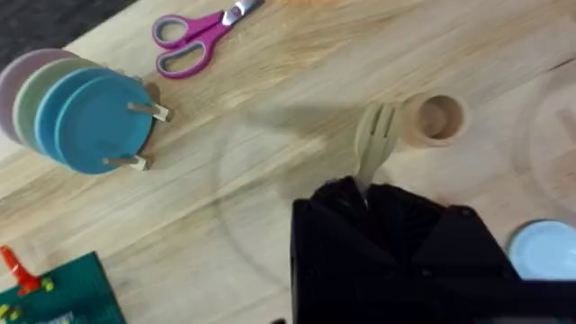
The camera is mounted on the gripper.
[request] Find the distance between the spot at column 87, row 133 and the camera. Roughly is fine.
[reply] 33 cm
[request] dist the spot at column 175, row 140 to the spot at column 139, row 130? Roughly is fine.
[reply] 4 cm
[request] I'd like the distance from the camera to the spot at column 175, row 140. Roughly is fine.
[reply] 41 cm
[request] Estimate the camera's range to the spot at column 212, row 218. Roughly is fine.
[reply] 41 cm
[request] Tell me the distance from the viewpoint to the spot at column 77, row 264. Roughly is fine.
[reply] 43 cm
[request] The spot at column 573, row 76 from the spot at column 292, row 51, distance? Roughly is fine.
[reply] 31 cm
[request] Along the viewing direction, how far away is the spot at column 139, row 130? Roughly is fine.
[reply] 39 cm
